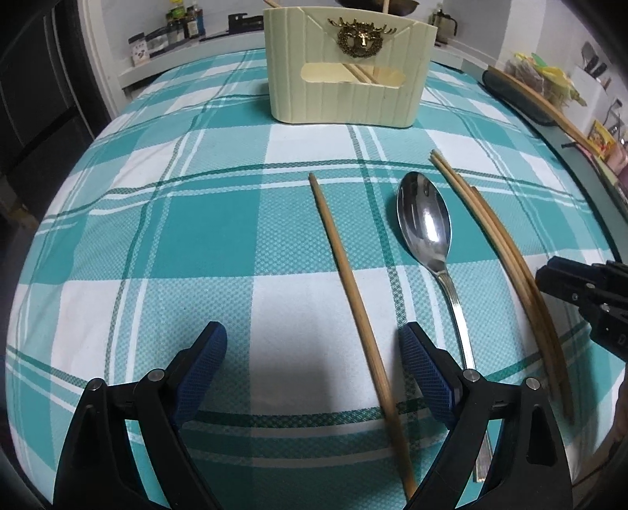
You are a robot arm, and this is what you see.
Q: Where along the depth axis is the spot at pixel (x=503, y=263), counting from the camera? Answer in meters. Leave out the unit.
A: 0.139
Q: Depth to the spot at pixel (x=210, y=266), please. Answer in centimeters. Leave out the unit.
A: 13.7
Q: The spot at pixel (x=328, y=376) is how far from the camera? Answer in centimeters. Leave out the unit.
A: 10.7
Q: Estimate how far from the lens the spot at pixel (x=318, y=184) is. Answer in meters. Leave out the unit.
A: 0.170
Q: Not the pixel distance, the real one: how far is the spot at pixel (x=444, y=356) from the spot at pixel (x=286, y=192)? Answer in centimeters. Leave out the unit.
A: 14.2
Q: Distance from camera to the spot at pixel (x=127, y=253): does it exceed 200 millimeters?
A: no
